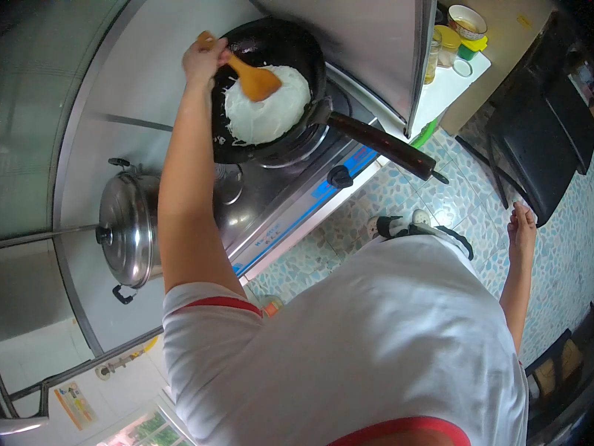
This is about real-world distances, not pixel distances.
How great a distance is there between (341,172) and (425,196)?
0.89 meters

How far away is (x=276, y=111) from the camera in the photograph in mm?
434

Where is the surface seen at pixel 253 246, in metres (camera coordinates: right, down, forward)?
(-0.108, 0.057, 0.564)

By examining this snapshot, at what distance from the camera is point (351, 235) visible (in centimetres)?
130.7

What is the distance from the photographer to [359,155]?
45.3 cm

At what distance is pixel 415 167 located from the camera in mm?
260

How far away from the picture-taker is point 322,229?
138.5 cm

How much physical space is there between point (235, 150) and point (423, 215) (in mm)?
1039

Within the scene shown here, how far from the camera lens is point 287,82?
1.353 ft

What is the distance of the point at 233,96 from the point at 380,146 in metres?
0.37

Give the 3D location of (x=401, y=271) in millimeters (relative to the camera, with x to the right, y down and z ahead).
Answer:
(125, 56, 250)

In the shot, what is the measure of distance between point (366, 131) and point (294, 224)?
1.031 ft

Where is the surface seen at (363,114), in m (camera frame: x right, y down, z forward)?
(0.135, -0.219, 0.413)

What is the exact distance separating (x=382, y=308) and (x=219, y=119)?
1.625ft

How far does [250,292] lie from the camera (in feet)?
5.14

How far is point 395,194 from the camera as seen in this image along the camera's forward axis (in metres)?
1.17

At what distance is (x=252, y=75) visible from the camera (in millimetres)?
376

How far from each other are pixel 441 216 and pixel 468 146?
1.427 feet
